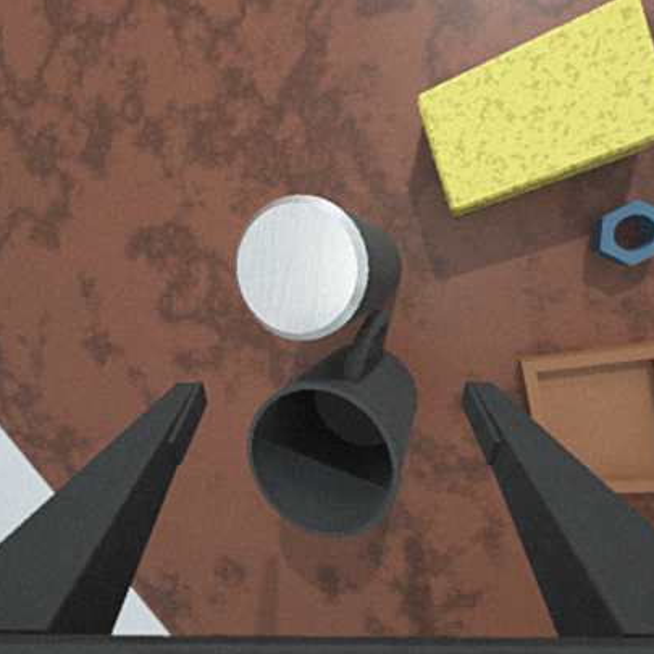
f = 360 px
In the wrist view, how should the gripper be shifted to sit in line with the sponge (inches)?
right by 4.5, then up by 3.7
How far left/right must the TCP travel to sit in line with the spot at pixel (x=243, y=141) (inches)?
left by 2.9
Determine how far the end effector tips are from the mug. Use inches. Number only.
6.5
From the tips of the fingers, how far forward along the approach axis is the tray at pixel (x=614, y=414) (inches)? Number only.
2.7
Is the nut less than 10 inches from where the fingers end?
Yes
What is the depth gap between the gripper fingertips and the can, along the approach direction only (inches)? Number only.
1.7
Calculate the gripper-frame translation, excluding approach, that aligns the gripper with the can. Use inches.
left by 0.3, then up by 1.3
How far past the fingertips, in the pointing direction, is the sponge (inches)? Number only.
4.7
